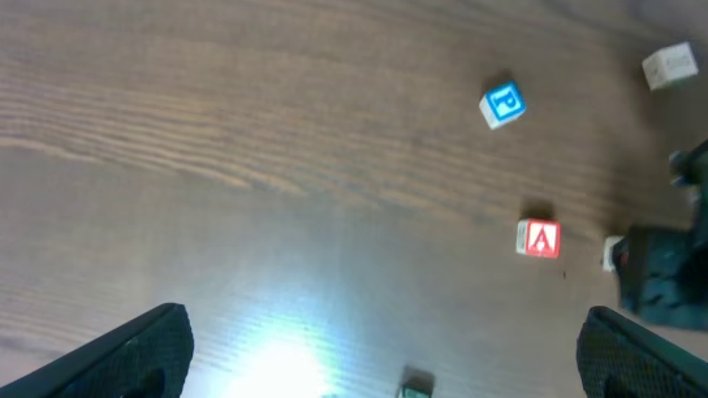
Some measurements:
If I'm looking into the lens and want the block located at (670, 66) moved next to the cube located at (538, 233), do I move it to my right or left? Right
Suppose the picture is spun 180°: on which side of the block located at (670, 66) does the cube located at (538, 233) land, left or right? Right
